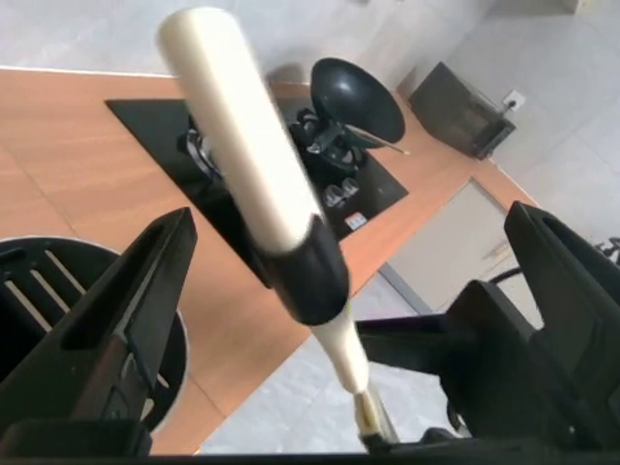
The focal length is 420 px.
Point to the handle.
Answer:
(233, 142)

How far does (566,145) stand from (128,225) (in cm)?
184.2

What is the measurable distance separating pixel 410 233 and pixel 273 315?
55.8cm

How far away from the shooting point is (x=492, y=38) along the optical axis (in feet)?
5.99

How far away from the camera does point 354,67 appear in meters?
1.15

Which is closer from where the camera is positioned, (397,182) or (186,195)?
(186,195)

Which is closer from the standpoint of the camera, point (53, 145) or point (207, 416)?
point (207, 416)

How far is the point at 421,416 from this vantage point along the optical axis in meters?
1.83

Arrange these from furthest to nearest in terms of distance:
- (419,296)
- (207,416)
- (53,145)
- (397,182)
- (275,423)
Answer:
(419,296) > (275,423) > (397,182) > (53,145) > (207,416)

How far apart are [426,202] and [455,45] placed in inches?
41.18

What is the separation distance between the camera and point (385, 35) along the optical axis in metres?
1.41

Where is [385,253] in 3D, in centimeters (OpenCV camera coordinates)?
(16.6, 4.6, 92.3)

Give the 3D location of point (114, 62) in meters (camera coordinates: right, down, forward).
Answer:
(-0.335, -0.292, 0.732)

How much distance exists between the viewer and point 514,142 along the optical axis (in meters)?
1.86

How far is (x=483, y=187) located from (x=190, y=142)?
143.3 centimetres

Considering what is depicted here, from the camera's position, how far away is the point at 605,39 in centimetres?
161.5

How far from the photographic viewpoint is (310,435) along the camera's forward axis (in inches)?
58.00

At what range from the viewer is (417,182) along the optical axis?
131.9 centimetres
